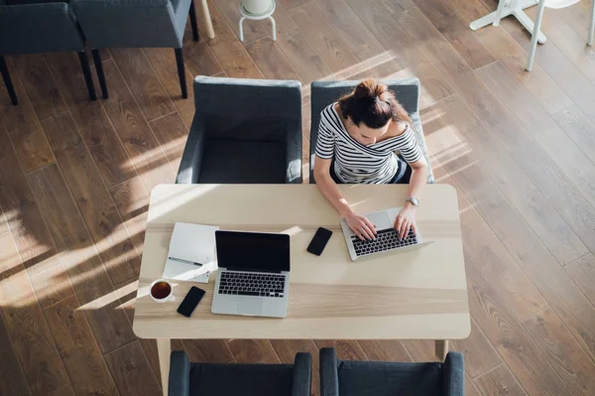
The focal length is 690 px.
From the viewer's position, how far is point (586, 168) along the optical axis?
12.4 ft

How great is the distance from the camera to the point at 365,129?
259 centimetres

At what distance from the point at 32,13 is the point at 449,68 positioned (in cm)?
239

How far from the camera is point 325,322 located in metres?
2.50

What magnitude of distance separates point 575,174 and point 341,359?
1748 mm

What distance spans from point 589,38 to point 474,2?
2.47ft

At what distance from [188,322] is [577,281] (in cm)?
203

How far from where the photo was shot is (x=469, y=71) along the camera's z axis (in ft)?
13.7

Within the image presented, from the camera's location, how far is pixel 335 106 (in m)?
2.75

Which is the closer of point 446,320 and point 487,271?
point 446,320

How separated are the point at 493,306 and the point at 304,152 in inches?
51.7

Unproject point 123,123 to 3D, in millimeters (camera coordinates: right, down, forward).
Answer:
(-1014, -433, 4008)

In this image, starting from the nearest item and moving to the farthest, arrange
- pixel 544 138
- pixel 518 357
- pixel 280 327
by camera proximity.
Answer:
1. pixel 280 327
2. pixel 518 357
3. pixel 544 138

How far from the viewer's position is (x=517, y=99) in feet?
13.3

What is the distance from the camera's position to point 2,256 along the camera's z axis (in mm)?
3561

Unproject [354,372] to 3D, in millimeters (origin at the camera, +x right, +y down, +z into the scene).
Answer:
(225, 690, 2719)

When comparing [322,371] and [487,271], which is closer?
[322,371]

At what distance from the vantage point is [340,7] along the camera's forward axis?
14.6 feet

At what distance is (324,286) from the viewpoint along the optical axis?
257 cm

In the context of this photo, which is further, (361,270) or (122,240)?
(122,240)

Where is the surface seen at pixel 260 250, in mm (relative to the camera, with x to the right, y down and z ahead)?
(-138, 195, 2553)

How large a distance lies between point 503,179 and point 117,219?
2.10 meters

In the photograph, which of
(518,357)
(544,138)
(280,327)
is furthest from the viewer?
(544,138)
